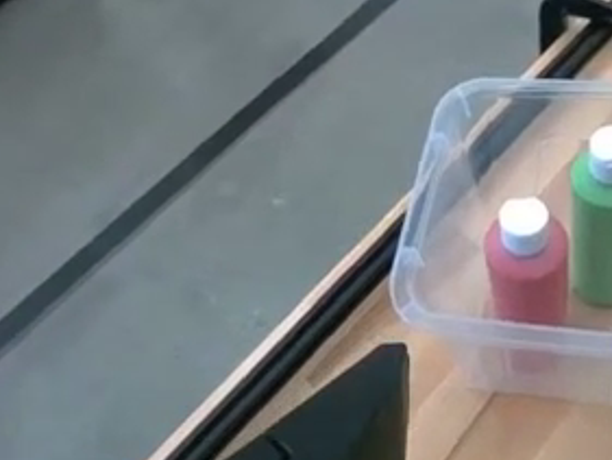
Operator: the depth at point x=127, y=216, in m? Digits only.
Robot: 1.99
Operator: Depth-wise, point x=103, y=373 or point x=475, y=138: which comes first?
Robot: point x=475, y=138
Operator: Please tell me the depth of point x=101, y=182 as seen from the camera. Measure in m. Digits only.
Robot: 2.10
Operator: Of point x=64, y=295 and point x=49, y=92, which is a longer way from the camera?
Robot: point x=49, y=92
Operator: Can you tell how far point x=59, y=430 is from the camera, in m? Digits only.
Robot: 1.68
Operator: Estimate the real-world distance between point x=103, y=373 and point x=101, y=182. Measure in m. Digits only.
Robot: 0.60
